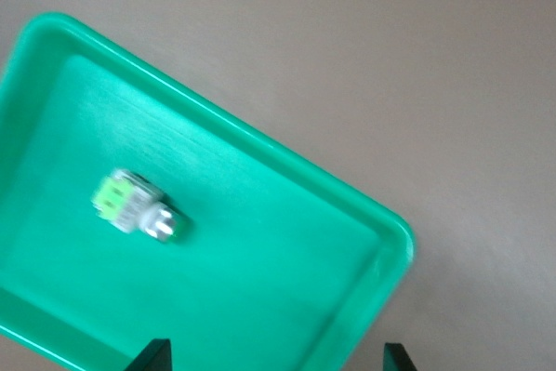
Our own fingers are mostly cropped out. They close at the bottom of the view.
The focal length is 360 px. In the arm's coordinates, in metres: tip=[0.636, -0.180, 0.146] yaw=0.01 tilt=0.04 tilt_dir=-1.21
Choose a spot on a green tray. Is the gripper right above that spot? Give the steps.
Green tray: pixel (290, 260)
Going straight down, the gripper lands at: (286, 278)
Error right in the image ≈ 0.003 m
Error up in the image ≈ 0.016 m
Image right, in the arm's axes = (cos(yaw), sin(yaw)) = (cos(0.01), sin(0.01)) = (1.000, 0.010)
Image up, in the arm's axes = (-sin(yaw), cos(yaw)) = (-0.010, 1.000)
Move = error right × image right + error up × image up = 0.003 × (1.000, 0.010) + 0.016 × (-0.010, 1.000) = (0.003, 0.016) m
New position = tip + move = (0.636, -0.180) + (0.003, 0.016) = (0.639, -0.164) m
Distance to move = √(0.003² + 0.016²) = 0.016 m
Lined up (within 0.02 m)? 0.016 < 0.02, so yes
